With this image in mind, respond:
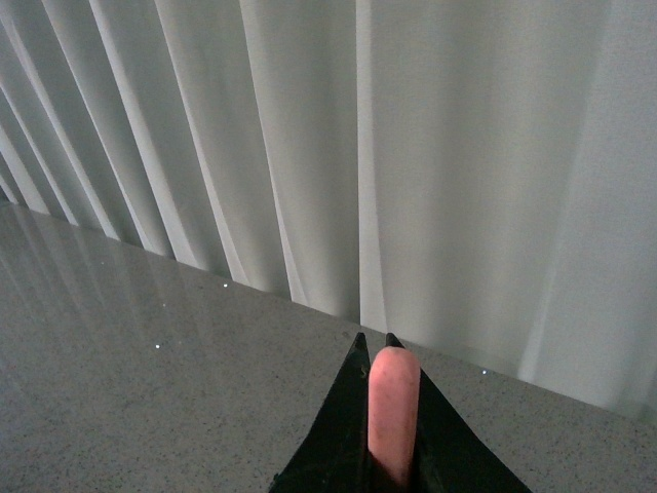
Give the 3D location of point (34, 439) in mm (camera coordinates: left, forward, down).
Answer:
(326, 448, 207)

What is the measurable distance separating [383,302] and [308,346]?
112 millimetres

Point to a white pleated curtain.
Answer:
(461, 154)

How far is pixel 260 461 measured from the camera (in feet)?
1.276

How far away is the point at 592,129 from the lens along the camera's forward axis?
0.291 meters

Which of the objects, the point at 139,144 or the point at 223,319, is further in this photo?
the point at 139,144

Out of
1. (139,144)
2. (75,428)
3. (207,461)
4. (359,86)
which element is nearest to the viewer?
(359,86)

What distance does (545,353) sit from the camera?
0.409m

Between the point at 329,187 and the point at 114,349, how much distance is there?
0.374m

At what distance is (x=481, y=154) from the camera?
0.399 metres

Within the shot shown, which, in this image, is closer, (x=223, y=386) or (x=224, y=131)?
(x=223, y=386)

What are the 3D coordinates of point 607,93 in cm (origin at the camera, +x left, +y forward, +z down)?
(-18.9, 27.5, -10.7)

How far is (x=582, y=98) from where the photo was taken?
0.290 meters

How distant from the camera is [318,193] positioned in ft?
1.600

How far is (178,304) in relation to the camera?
641 mm

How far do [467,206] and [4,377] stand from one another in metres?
0.629

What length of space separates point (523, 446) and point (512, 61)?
34.3 cm

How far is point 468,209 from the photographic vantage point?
16.88 inches
